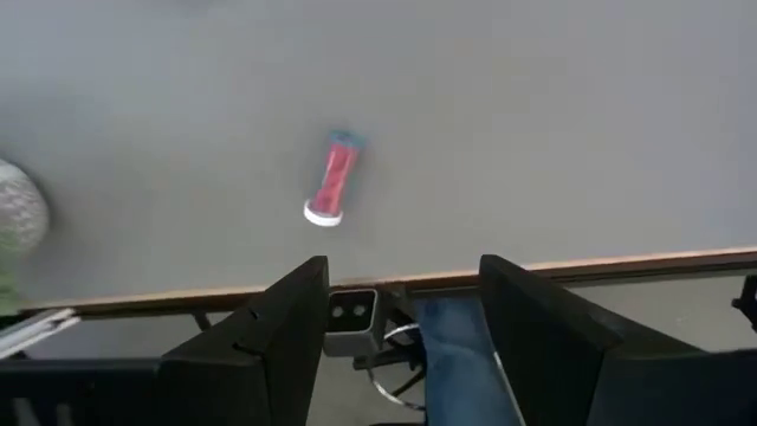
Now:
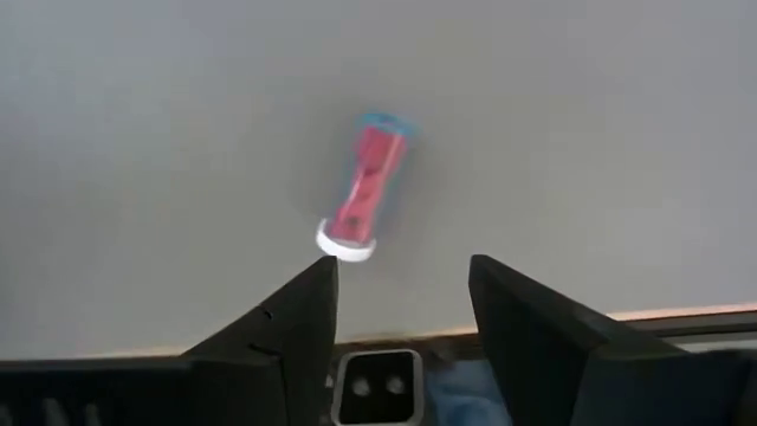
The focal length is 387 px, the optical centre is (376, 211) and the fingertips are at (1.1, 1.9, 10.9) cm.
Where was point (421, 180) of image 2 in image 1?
[371, 173]
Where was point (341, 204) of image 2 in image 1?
[317, 188]
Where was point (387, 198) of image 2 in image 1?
[349, 185]
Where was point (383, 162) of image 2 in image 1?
[344, 163]
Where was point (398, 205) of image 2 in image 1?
[357, 189]
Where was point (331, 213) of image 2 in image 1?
[311, 193]
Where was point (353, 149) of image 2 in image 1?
[324, 154]
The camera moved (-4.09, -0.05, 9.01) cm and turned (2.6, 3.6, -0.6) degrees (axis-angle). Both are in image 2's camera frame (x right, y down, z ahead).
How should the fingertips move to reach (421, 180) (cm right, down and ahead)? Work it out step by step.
Same point in image 1: (371, 173)
Lens distortion: small
Without the rotation = (371, 173) rotated by (-2.6, -3.6, 0.6) degrees = (347, 190)
Disparity in x = 347 - 421 = -74 px
Pixels from centre = 347 - 376 = -29 px
Depth = (focal length * move right - pixels from centre * move ahead) / disparity = (387 * (-4.09) - (-29) * 9.01) / (-74) = (-1582.83 - (-261.29)) / (-74) = -1321.54 / (-74) = 17.9 cm
Right of the camera = (x - centre x) * depth / focal length = (421 - 376) * 17.9 / 387 = 2.1 cm
Down from the camera = (y - centre y) * depth / focal length = (180 - 211) * 17.9 / 387 = -1.4 cm
From the fingertips = (right, down, depth) - fingertips = (2.1, -1.4, 17.9) - (1.1, 1.9, 10.9) = (1.0, -3.3, 7.0) cm
Would closing now pinch that exact spot? no
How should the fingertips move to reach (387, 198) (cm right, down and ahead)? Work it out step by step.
Same point in image 1: (349, 185)
Lens distortion: small
Without the rotation = (349, 185) rotated by (-2.6, -3.6, 0.6) degrees = (325, 202)
Disparity in x = 325 - 387 = -62 px
Pixels from centre = 325 - 376 = -51 px
Depth = (focal length * move right - pixels from centre * move ahead) / disparity = (387 * (-4.09) - (-51) * 9.01) / (-62) = (-1582.83 - (-459.51)) / (-62) = -1123.32 / (-62) = 18.1 cm
Right of the camera = (x - centre x) * depth / focal length = (387 - 376) * 18.1 / 387 = 0.5 cm
Down from the camera = (y - centre y) * depth / focal length = (198 - 211) * 18.1 / 387 = -0.6 cm
From the fingertips = (right, down, depth) - fingertips = (0.5, -0.6, 18.1) - (1.1, 1.9, 10.9) = (-0.6, -2.5, 7.2) cm
Would closing now pinch that exact spot? no
